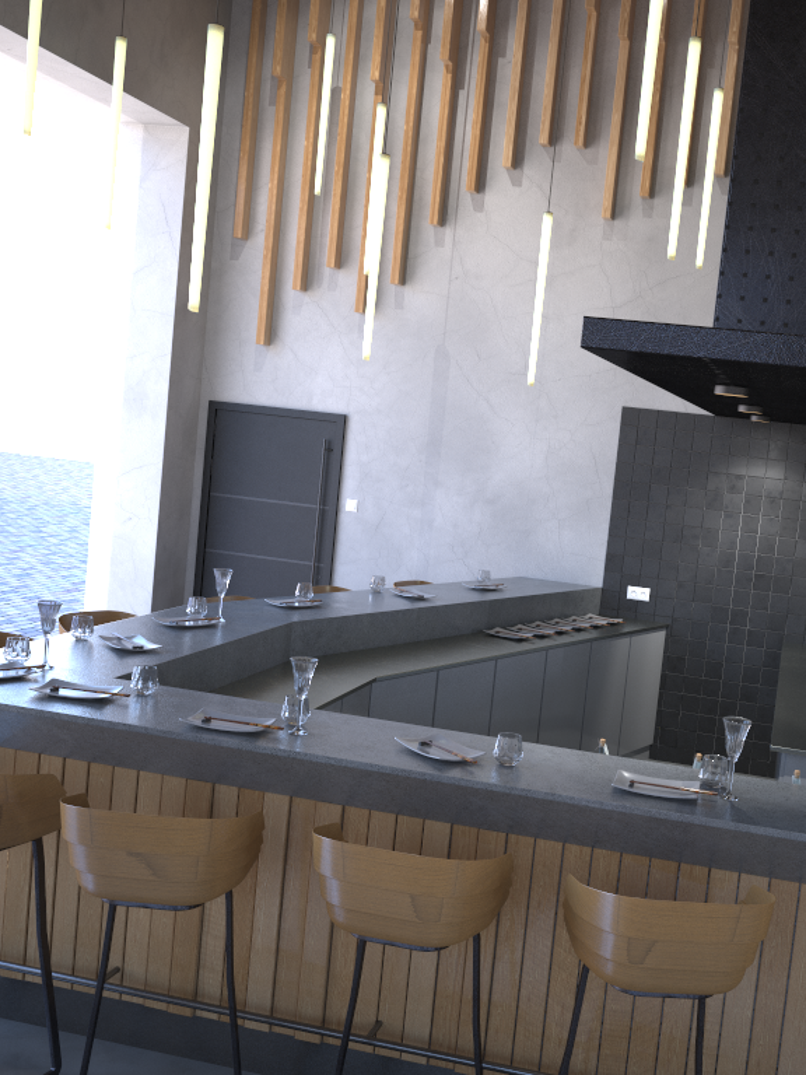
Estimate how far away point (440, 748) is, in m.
3.655
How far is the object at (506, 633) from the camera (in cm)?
695.5
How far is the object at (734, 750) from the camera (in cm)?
352.6
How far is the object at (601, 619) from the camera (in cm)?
790.5
